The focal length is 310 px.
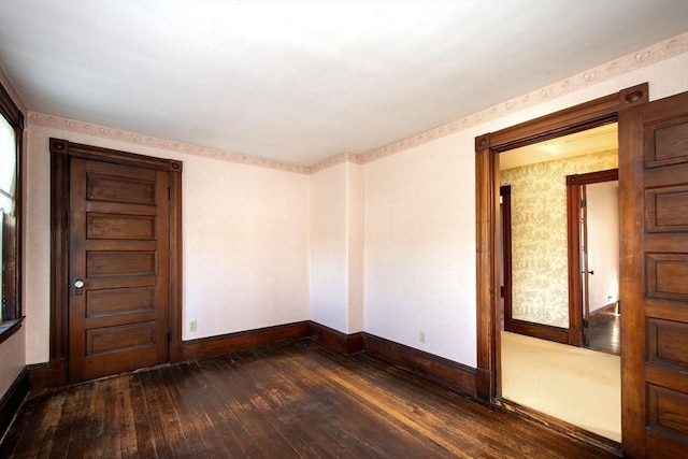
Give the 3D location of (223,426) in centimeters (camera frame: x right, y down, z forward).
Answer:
(-91, 149, 232)

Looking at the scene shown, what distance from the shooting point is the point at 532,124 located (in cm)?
245

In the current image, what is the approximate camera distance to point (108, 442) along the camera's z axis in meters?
2.14

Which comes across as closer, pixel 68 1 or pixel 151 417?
pixel 68 1

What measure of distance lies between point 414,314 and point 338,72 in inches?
99.0

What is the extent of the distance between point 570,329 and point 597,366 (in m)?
0.79

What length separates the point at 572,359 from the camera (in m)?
3.63

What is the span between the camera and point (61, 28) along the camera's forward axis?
1.69m

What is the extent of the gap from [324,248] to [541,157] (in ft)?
10.9

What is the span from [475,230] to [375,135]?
1.48 metres

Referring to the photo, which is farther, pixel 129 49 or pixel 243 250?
pixel 243 250

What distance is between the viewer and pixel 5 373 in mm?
2334

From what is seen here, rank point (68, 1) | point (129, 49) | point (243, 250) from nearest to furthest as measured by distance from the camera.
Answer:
point (68, 1)
point (129, 49)
point (243, 250)

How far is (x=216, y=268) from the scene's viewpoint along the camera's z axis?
3859 millimetres

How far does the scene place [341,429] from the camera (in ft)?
7.47

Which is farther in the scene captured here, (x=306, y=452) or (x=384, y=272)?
(x=384, y=272)

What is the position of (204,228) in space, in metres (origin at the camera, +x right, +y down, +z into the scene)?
(-1.72, -0.01, 3.79)

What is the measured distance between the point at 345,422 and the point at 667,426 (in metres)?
1.99

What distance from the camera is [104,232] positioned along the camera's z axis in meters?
3.20

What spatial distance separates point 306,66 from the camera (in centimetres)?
206

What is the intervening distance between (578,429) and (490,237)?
152cm

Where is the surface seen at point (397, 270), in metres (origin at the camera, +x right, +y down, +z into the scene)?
(0.63, 0.48, 3.63)

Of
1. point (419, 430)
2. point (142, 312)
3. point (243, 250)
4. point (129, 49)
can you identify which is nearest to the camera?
point (129, 49)
